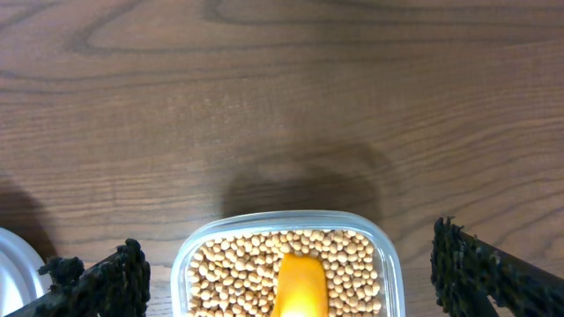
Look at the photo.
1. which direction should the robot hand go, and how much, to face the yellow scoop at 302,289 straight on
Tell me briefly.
I'd say 15 mm right and 88 mm down.
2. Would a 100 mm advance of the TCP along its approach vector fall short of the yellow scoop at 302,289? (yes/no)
No.
